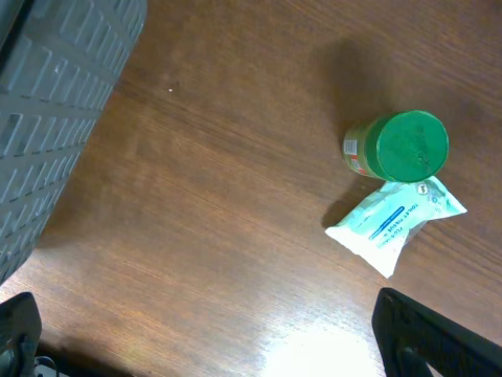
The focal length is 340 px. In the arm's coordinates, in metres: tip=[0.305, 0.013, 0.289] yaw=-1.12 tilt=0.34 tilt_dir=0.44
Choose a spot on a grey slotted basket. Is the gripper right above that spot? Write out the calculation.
Grey slotted basket: pixel (4, 137)
Where the gripper would land: (208, 189)
Gap right in the image ≈ -0.111 m
Gap up in the image ≈ 0.050 m
Image right, in the arm's axes = (cos(yaw), sin(yaw)) = (cos(-1.12), sin(-1.12)) = (0.436, -0.900)
Image up, in the arm's axes = (-sin(yaw), cos(yaw)) = (0.900, 0.436)
Move = gap right × image right + gap up × image up = -0.111 × (0.436, -0.900) + 0.050 × (0.900, 0.436) = (-0.003, 0.122) m
Goal = tip + move = (0.305, 0.013) + (-0.003, 0.122) = (0.302, 0.135) m
Distance to move = √((-0.003)² + 0.122²) = 0.122 m
Lined up (within 0.02 m)? 0.122 ≥ 0.02, so no
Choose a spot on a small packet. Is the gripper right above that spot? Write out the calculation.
Small packet: pixel (390, 215)
Where the gripper would land: (208, 189)
Gap right in the image ≈ 0.193 m
Gap up in the image ≈ -0.020 m
Image right, in the arm's axes = (cos(yaw), sin(yaw)) = (cos(-1.12), sin(-1.12)) = (0.436, -0.900)
Image up, in the arm's axes = (-sin(yaw), cos(yaw)) = (0.900, 0.436)
Move = gap right × image right + gap up × image up = 0.193 × (0.436, -0.900) + (-0.020) × (0.900, 0.436) = (0.066, -0.182) m
Goal = tip + move = (0.305, 0.013) + (0.066, -0.182) = (0.371, -0.169) m
Distance to move = √(0.066² + (-0.182)²) = 0.194 m
Lined up (within 0.02 m)? 0.194 ≥ 0.02, so no
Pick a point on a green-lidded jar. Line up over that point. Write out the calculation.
Green-lidded jar: pixel (397, 147)
Where the gripper would land: (208, 189)
Gap right in the image ≈ 0.171 m
Gap up in the image ≈ 0.050 m
Image right, in the arm's axes = (cos(yaw), sin(yaw)) = (cos(-1.12), sin(-1.12)) = (0.436, -0.900)
Image up, in the arm's axes = (-sin(yaw), cos(yaw)) = (0.900, 0.436)
Move = gap right × image right + gap up × image up = 0.171 × (0.436, -0.900) + 0.050 × (0.900, 0.436) = (0.120, -0.132) m
Goal = tip + move = (0.305, 0.013) + (0.120, -0.132) = (0.425, -0.119) m
Distance to move = √(0.120² + (-0.132)²) = 0.178 m
Lined up before moving (within 0.02 m)? 0.178 ≥ 0.02, so no
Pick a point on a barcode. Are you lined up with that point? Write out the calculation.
Barcode: pixel (348, 142)
Where the gripper would land: (208, 189)
Gap right in the image ≈ 0.151 m
Gap up in the image ≈ 0.055 m
Image right, in the arm's axes = (cos(yaw), sin(yaw)) = (cos(-1.12), sin(-1.12)) = (0.436, -0.900)
Image up, in the arm's axes = (-sin(yaw), cos(yaw)) = (0.900, 0.436)
Move = gap right × image right + gap up × image up = 0.151 × (0.436, -0.900) + 0.055 × (0.900, 0.436) = (0.115, -0.112) m
Goal = tip + move = (0.305, 0.013) + (0.115, -0.112) = (0.420, -0.099) m
Distance to move = √(0.115² + (-0.112)²) = 0.161 m
Lined up (within 0.02 m)? 0.161 ≥ 0.02, so no
